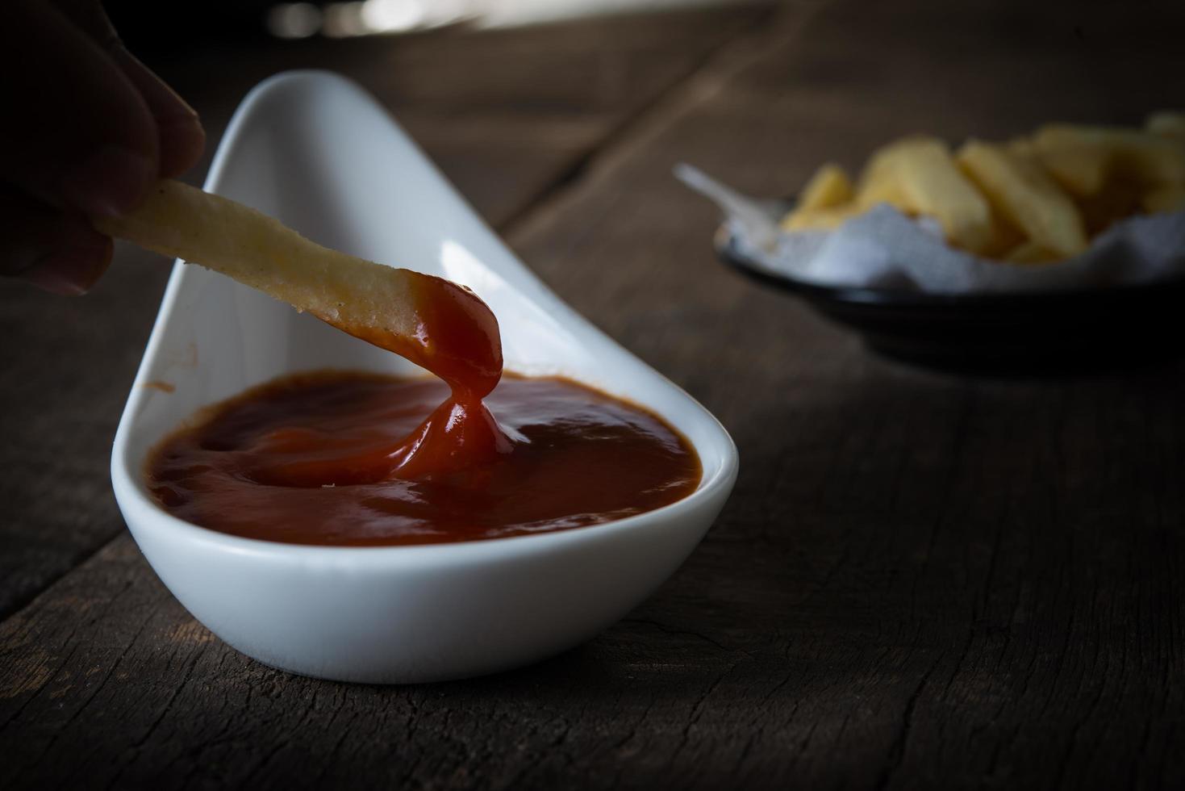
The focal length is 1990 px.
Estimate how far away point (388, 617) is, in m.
0.212
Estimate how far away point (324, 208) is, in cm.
31.3
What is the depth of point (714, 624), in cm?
24.8
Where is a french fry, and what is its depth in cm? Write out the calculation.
Pixel: (308, 275)
Endpoints: (95, 222), (500, 353)
Span in pixels = sqrt((500 - 95)**2 + (353 - 222)**2) = 426 px
Actual span ~ 4.9 cm
Distance from the camera = focal length * actual span / span in pixels = 1990 * 4.9 / 426 = 22.9 cm
